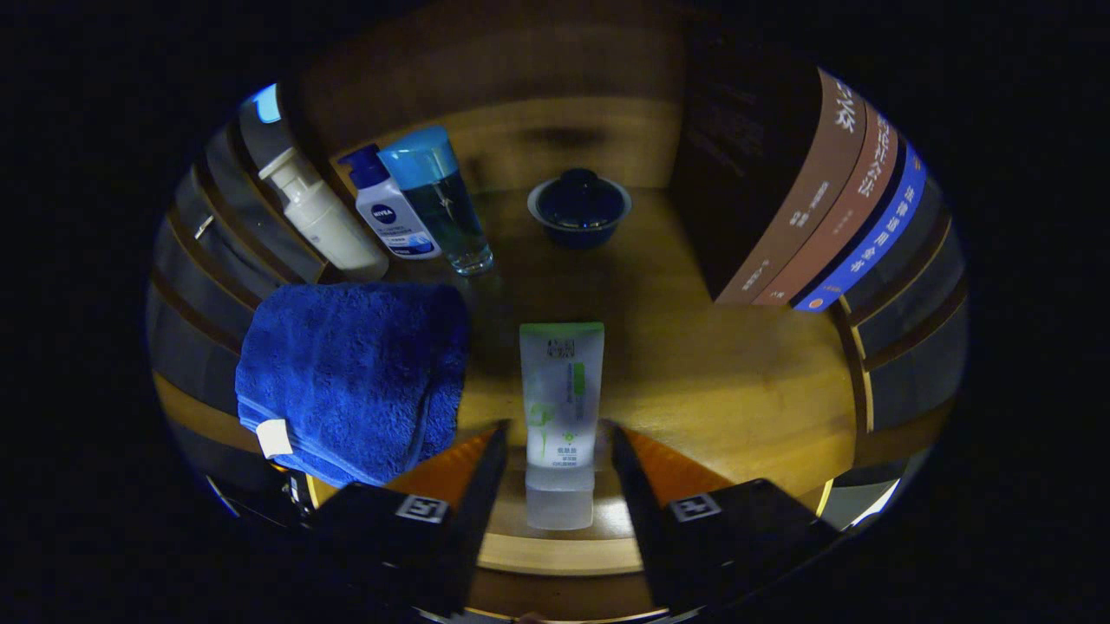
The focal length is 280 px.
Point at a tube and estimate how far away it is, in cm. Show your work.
Pixel: (560, 407)
Opposite edges: (525, 425), (597, 425)
Apparent size = 597 - 525 = 72 px
Real size: about 4.1 cm
Distance from the camera = focal length * real size / apparent size = 280 * 4.1 / 72 = 15.9 cm
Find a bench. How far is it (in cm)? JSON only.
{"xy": [694, 365], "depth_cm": 17.6}
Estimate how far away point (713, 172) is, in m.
0.155
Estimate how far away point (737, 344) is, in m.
0.179
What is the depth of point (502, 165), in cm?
23.2
